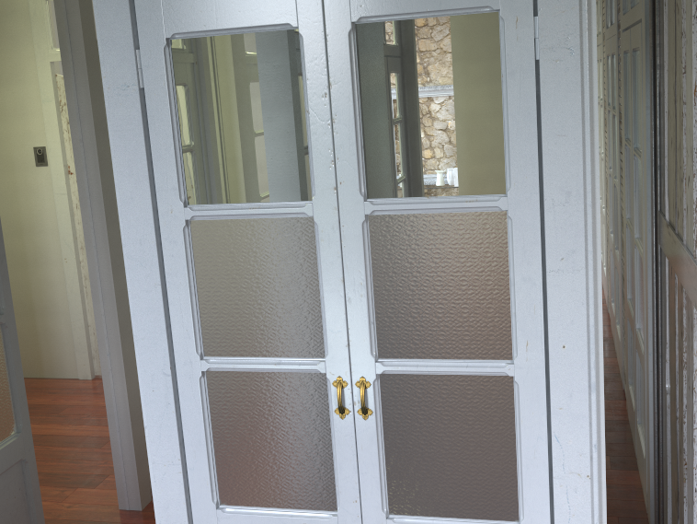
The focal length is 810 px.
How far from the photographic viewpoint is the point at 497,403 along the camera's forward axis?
7.00 ft

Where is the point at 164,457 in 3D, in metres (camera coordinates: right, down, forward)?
(-0.53, 0.56, 2.40)

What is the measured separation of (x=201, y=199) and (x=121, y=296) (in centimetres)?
171

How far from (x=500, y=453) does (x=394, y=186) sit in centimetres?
76

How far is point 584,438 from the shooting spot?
81.5 inches

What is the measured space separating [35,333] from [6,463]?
3005 millimetres

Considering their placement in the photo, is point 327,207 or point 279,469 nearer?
point 327,207

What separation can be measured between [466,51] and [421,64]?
0.11 meters

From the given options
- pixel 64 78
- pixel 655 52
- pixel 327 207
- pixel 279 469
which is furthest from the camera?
pixel 64 78

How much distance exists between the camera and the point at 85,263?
5645mm

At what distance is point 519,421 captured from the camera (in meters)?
2.12

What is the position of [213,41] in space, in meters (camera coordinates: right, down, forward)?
(-0.35, -0.57, 2.10)

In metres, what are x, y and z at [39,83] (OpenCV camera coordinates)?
(-2.04, -1.18, 5.39)

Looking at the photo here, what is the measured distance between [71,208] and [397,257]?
3.99m

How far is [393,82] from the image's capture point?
6.59 feet

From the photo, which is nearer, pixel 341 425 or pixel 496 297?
pixel 496 297

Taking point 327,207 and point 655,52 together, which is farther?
point 655,52

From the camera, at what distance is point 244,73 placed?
82.8 inches

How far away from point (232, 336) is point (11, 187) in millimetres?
3950

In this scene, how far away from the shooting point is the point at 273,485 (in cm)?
236

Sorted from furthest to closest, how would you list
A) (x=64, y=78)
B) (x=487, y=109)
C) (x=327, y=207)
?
(x=64, y=78) → (x=327, y=207) → (x=487, y=109)

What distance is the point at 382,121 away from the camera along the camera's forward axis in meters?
2.04

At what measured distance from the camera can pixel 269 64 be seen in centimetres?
208
